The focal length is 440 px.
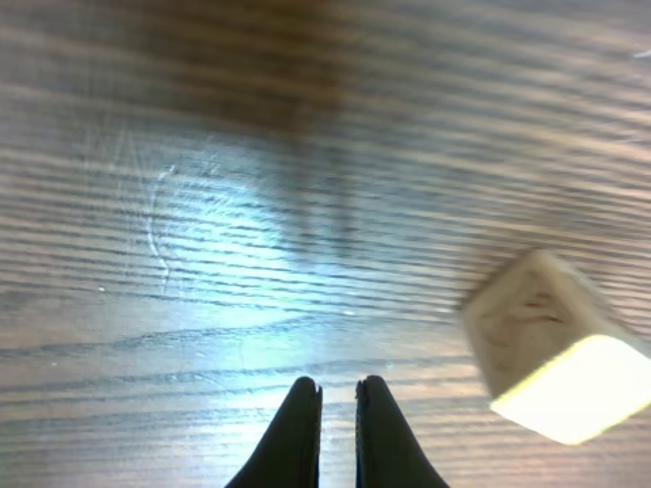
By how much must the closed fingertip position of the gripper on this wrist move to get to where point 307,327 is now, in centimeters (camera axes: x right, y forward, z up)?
(-0.6, 2.7, 1.1)

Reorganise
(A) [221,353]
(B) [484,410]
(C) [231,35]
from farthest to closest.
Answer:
(B) [484,410], (A) [221,353], (C) [231,35]

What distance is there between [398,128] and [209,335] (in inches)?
2.96

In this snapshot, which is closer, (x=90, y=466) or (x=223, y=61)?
(x=223, y=61)

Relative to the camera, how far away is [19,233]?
0.100 metres

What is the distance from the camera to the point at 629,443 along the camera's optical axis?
6.70 inches

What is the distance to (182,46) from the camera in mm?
79

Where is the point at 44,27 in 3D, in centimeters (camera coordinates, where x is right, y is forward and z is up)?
(-4.9, 7.6, 3.7)

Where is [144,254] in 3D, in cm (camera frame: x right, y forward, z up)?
(-4.3, 10.5, -0.2)

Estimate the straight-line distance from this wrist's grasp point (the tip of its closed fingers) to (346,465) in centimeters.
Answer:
8.9

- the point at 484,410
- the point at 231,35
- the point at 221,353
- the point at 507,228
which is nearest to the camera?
the point at 231,35

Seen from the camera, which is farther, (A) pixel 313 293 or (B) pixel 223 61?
(A) pixel 313 293

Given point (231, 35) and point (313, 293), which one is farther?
point (313, 293)

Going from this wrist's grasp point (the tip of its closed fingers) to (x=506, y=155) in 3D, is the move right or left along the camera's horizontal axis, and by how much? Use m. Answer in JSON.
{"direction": "right", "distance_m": 0.039}

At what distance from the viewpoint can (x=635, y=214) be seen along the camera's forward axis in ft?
0.347

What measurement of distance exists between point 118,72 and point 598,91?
0.306 feet

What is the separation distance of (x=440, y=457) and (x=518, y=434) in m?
0.031

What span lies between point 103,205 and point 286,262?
0.141 ft

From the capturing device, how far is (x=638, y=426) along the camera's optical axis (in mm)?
163

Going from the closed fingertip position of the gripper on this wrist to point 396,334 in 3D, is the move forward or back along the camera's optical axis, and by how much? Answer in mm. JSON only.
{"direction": "forward", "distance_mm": 31}

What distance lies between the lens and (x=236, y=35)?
0.258 ft

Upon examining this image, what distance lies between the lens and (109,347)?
12.3 centimetres

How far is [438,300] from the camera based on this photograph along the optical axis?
119mm

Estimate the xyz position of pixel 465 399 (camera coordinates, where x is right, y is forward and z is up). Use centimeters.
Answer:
(4.7, 14.7, -5.2)

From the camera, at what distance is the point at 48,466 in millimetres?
157

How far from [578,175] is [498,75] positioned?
0.032 metres

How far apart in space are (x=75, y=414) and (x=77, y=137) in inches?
3.80
